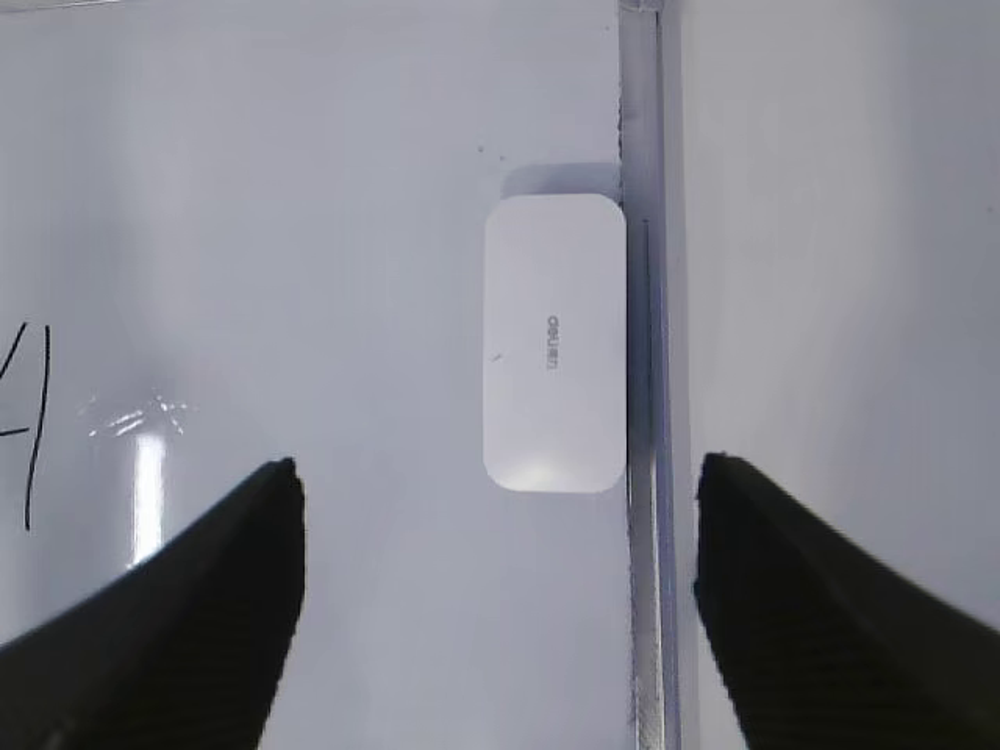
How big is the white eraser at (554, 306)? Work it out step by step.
Actual size ≈ 13.9 cm
Edge pixels: (554, 196), (554, 491)
Apparent size = 491 - 196 = 295 px
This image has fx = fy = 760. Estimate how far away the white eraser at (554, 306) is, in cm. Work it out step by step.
Distance from the camera = focal length × actual size / apparent size = 760 × 13.9 / 295 = 35.8 cm
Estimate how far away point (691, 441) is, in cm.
35.5
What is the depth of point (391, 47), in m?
0.38
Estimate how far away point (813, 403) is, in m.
0.35
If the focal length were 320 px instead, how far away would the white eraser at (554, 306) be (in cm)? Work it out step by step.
Distance from the camera = focal length × actual size / apparent size = 320 × 13.9 / 295 = 15.1 cm
